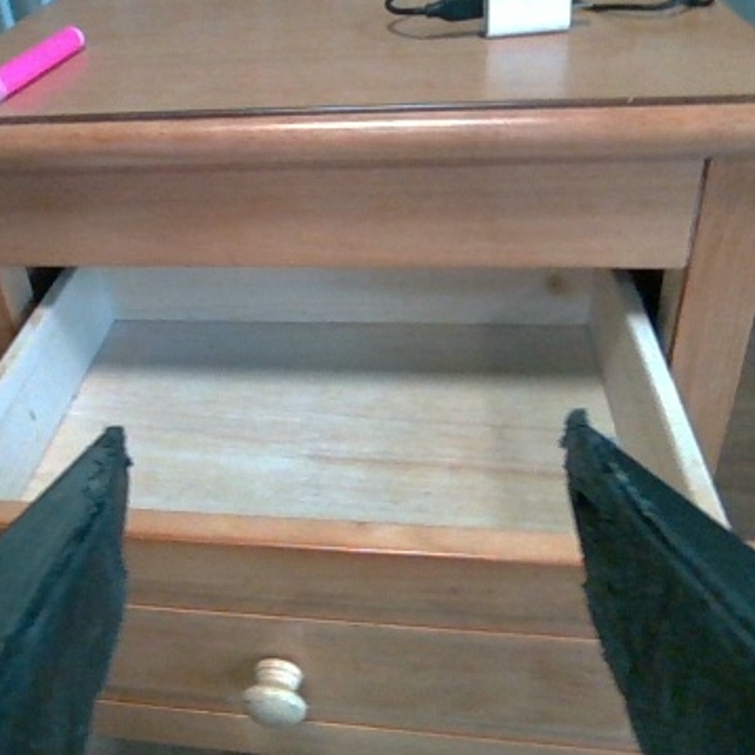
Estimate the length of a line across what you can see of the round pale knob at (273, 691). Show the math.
Actual size ≈ 2.1 cm
Opposite edges: (245, 691), (299, 691)
Apparent size = 299 - 245 = 54 px
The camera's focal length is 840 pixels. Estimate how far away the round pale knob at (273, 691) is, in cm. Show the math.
Distance = focal length * actual size / apparent size = 840 * 2.1 / 54 = 32.7 cm
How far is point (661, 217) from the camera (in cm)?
40.1
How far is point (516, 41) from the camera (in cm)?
46.6
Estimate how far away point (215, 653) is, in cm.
33.5
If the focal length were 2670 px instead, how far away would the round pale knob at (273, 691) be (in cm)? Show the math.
Distance = focal length * actual size / apparent size = 2670 * 2.1 / 54 = 103.8 cm
